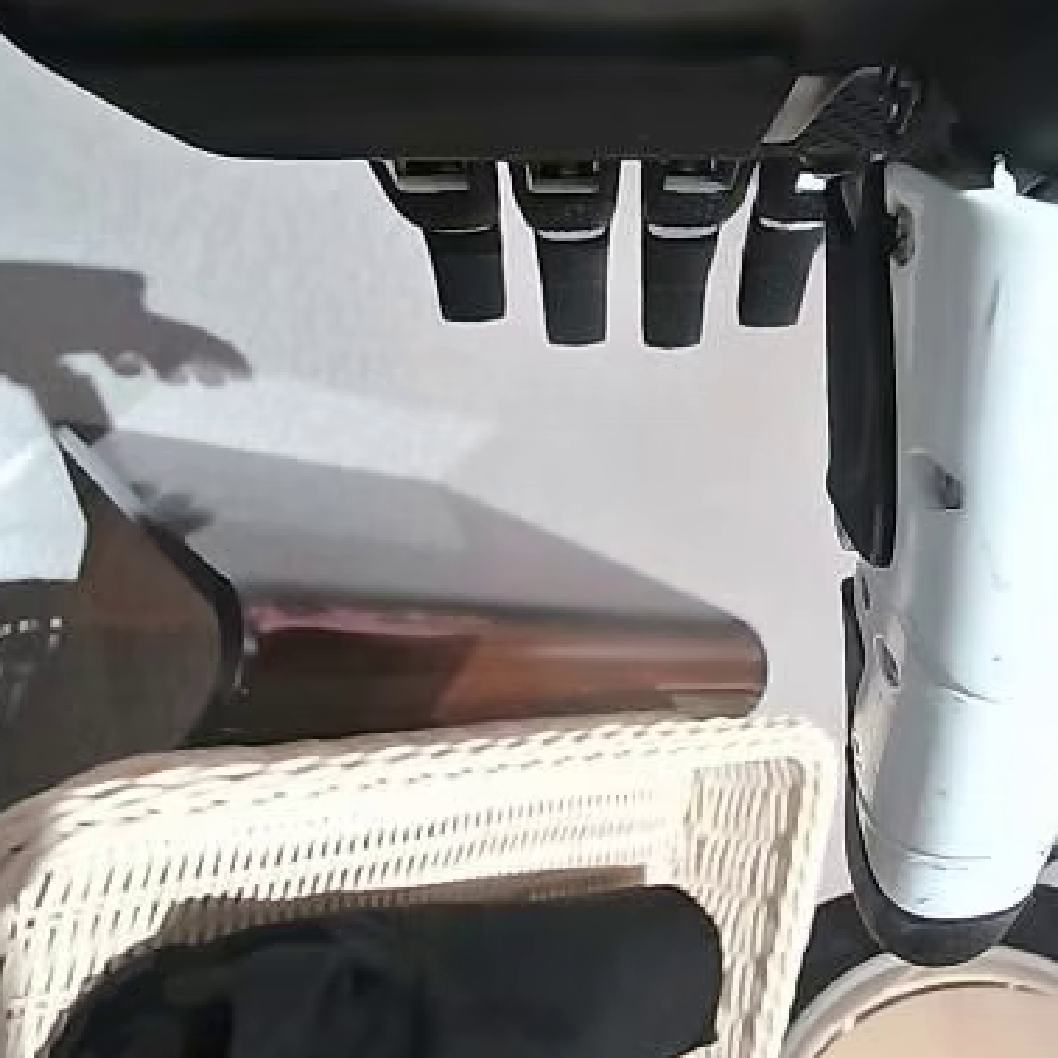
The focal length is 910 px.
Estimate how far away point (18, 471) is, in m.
0.528
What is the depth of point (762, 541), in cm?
98.3
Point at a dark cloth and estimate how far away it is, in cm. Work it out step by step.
Position in the image: (589, 989)
Opposite edges: (61, 1032), (720, 979)
Size in pixels = sqrt((720 - 61)**2 + (1032 - 979)**2) = 661 px
Physical size ~ 22.8 cm
Depth = focal length * physical size / size in pixels = 910 * 22.8 / 661 = 31.4 cm
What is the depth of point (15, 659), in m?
0.523
